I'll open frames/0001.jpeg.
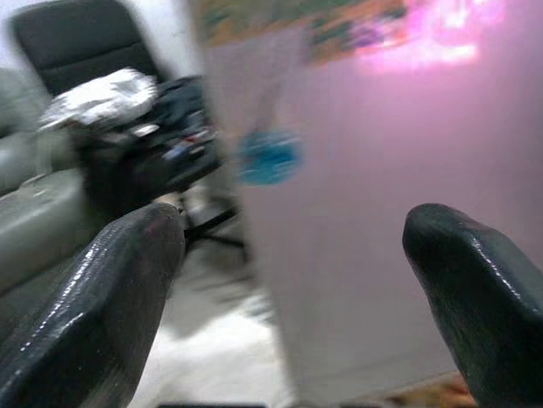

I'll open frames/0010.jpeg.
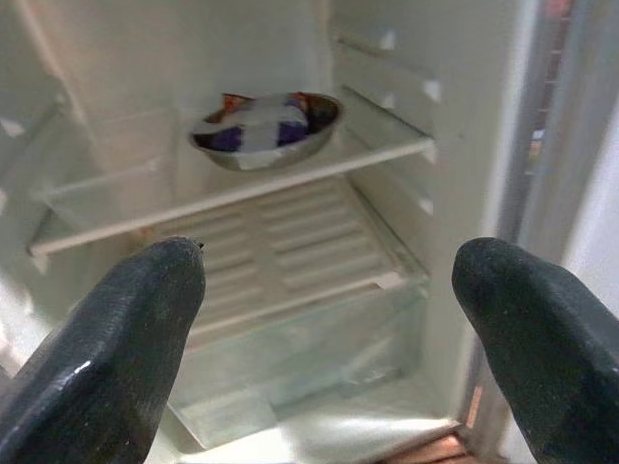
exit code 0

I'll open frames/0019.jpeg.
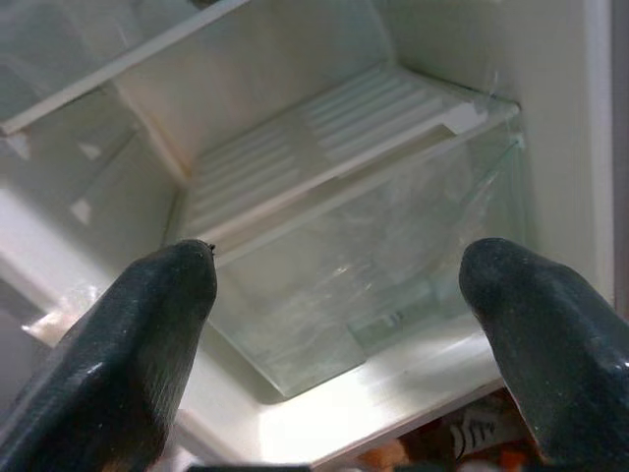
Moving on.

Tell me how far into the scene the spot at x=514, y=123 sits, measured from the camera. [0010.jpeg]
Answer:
Relative to the camera, the spot at x=514, y=123 sits at a depth of 30.8 cm.
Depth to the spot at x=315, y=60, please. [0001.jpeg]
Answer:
Looking through the camera, the spot at x=315, y=60 is about 37.6 cm away.
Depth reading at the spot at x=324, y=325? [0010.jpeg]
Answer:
The spot at x=324, y=325 appears at a camera distance of 51.7 cm.
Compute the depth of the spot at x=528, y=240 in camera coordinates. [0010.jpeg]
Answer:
The camera is separated from the spot at x=528, y=240 by 34.1 cm.
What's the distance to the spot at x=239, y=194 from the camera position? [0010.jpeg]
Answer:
The spot at x=239, y=194 lies at roughly 37.8 cm from the camera.
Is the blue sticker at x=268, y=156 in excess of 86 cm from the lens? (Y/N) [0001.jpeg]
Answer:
N
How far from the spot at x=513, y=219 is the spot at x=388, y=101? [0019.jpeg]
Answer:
A string stretched from the spot at x=388, y=101 to the spot at x=513, y=219 would measure 18.0 cm.
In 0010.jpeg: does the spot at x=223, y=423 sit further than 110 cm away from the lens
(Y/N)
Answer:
N
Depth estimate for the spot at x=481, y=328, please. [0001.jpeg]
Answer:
The distance from the camera to the spot at x=481, y=328 is 6.9 cm.
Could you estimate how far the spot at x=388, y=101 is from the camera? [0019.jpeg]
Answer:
The distance from the camera to the spot at x=388, y=101 comes out to 39.7 cm.
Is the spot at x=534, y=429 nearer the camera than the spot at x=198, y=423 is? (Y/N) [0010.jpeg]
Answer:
Y
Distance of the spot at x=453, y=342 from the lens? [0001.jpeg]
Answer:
The estimated depth of the spot at x=453, y=342 from the camera is 8.0 cm.
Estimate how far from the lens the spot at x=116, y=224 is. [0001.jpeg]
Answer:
Relative to the camera, the spot at x=116, y=224 sits at a depth of 7.9 cm.
